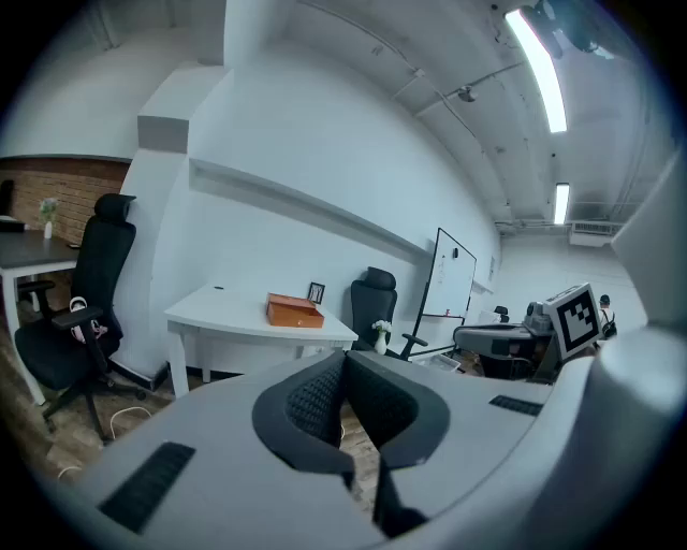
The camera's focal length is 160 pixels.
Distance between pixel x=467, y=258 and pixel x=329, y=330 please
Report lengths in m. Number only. 2.78
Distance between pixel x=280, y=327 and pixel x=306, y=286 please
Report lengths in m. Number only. 0.78
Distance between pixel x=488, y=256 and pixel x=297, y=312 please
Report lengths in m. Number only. 4.96
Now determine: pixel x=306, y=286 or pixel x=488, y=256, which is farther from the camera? pixel x=488, y=256
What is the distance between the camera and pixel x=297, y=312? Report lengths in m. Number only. 1.04
